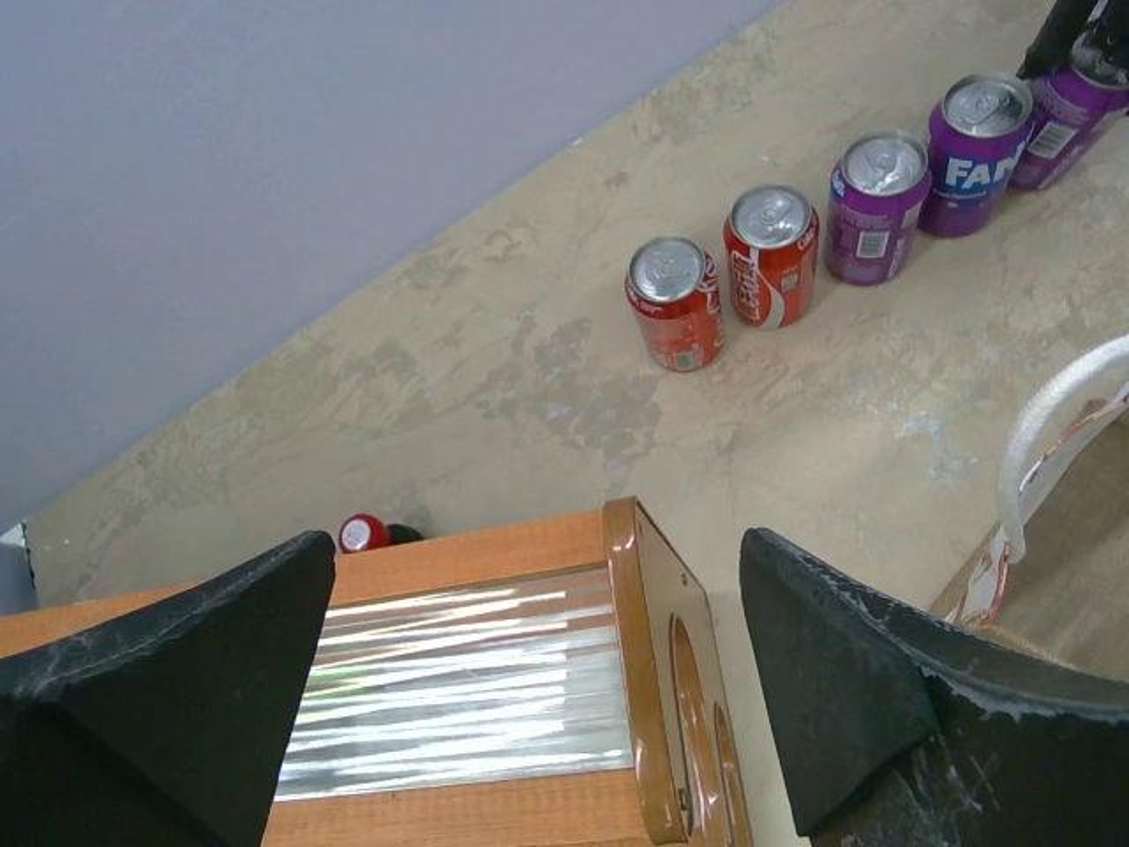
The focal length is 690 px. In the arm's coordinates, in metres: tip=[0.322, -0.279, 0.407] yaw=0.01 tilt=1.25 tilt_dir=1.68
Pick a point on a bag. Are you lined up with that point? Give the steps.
Bag: at (1055, 554)
Going straight down, the gripper lands at: (614, 601)
Error right in the image ≈ 0.236 m
Error up in the image ≈ 0.063 m
Image right, in the arm's axes = (cos(yaw), sin(yaw)) = (cos(0.01), sin(0.01)) = (1.000, 0.010)
Image up, in the arm's axes = (-sin(yaw), cos(yaw)) = (-0.010, 1.000)
Move = error right × image right + error up × image up = 0.236 × (1.000, 0.010) + 0.063 × (-0.010, 1.000) = (0.235, 0.065) m
New position = tip + move = (0.322, -0.279) + (0.235, 0.065) = (0.557, -0.214) m
Length of the move = √(0.235² + 0.065²) = 0.244 m
Lined up (within 0.02 m)? 0.244 ≥ 0.02, so no
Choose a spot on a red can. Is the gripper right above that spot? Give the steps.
Red can: at (770, 233)
Going straight down, the gripper lands at: (614, 601)
Error right in the image ≈ 0.077 m
Error up in the image ≈ 0.266 m
Image right, in the arm's axes = (cos(yaw), sin(yaw)) = (cos(0.01), sin(0.01)) = (1.000, 0.010)
Image up, in the arm's axes = (-sin(yaw), cos(yaw)) = (-0.010, 1.000)
Move = error right × image right + error up × image up = 0.077 × (1.000, 0.010) + 0.266 × (-0.010, 1.000) = (0.074, 0.267) m
New position = tip + move = (0.322, -0.279) + (0.074, 0.267) = (0.396, -0.012) m
Length of the move = √(0.074² + 0.267²) = 0.277 m
Lined up (within 0.02 m)? 0.277 ≥ 0.02, so no
